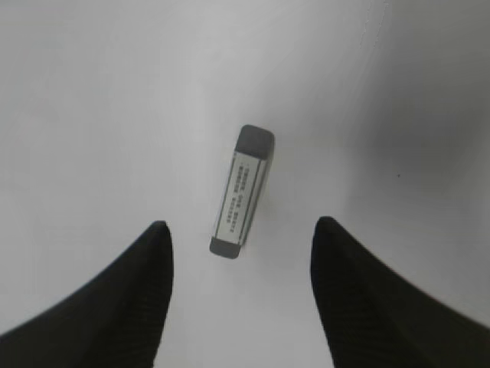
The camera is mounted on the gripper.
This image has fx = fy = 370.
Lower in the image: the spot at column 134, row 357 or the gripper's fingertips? The spot at column 134, row 357.
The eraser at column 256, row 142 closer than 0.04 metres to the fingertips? No.
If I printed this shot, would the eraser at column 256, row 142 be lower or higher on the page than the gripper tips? Higher.
